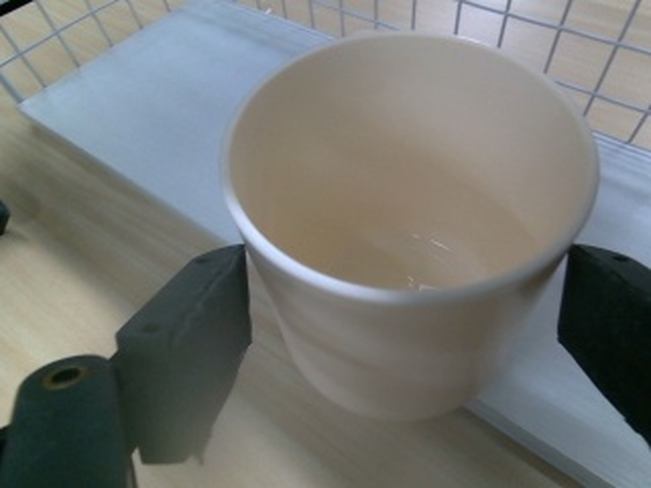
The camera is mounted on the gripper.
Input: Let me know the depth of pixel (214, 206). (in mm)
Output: 215 millimetres.
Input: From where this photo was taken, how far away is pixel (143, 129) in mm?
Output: 254 millimetres.
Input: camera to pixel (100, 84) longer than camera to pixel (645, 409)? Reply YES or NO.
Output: YES.
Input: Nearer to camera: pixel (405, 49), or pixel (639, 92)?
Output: Pixel (405, 49).
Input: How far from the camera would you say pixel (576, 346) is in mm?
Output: 91 millimetres.
